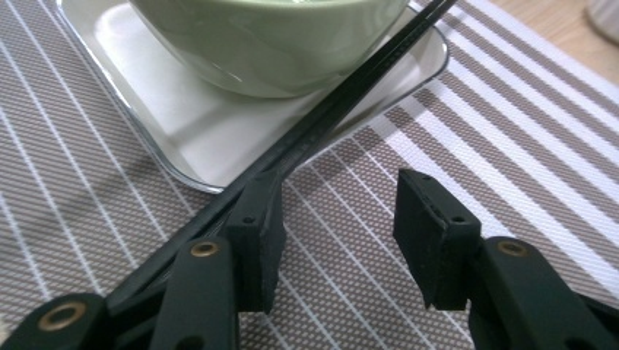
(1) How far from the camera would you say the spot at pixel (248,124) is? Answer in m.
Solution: 0.145 m
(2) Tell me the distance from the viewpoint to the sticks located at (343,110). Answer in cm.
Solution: 14.0 cm
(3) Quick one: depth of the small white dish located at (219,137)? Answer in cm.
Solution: 13.9 cm
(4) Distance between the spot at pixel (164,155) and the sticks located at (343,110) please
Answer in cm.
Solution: 7.7 cm
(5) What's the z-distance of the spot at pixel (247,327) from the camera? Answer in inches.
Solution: 4.2 in
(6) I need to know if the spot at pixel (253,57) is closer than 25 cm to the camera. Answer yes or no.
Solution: yes
